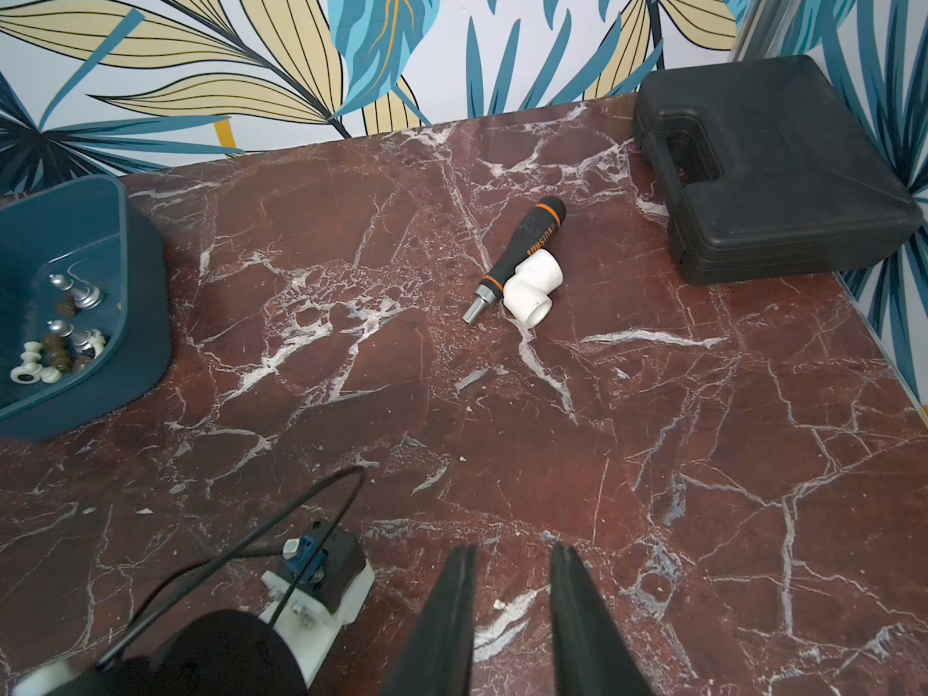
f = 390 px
What is the remaining forward travel for the fingers to reach the white elbow fitting? No need to be exact. Answer in a sentence.
Looking down the gripper's axis, the fingertips are behind the white elbow fitting by 28 cm.
How far across, left or right, is the teal storage box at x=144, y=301 from the jaws? No need to be exact. Answer in a sentence.
Taken left-right from the claw, the teal storage box is located 34 cm to the left.
Should the hand be moved left or right to match up with the white elbow fitting? Answer in a sentence.
To center on the white elbow fitting, the arm must translate right.
Gripper-frame vertical error to the black hard case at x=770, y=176? No need to be exact. Answer in a sentence.
In the end effector frame, the vertical misalignment between the approach axis and the black hard case is 6 cm up.
How far must the jaws travel forward to reach the level of the black-handled screwdriver? No need to be exact. Answer in a sentence.
The gripper's remaining advance to be level with the black-handled screwdriver is 32 cm.
